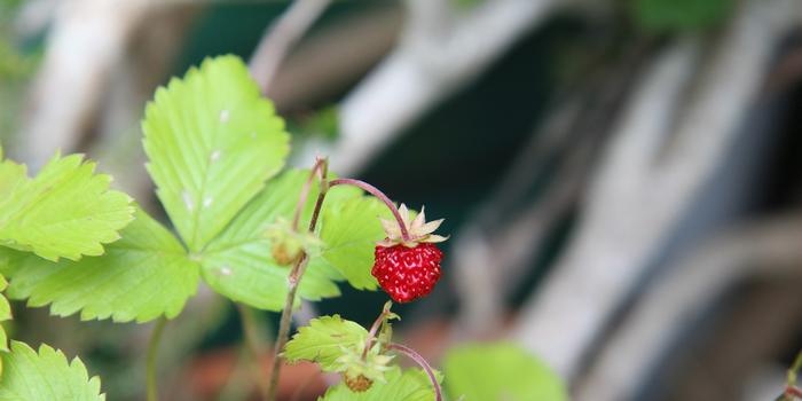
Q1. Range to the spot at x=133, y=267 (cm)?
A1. Maybe 25.5 cm.

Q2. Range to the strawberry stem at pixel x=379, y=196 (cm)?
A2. Maybe 22.5 cm.

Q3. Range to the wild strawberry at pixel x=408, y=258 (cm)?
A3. Maybe 23.9 cm.

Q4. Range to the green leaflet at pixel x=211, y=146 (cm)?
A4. Maybe 27.4 cm.

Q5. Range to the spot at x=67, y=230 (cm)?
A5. Maybe 23.9 cm.

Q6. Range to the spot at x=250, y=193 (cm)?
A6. Maybe 26.8 cm.

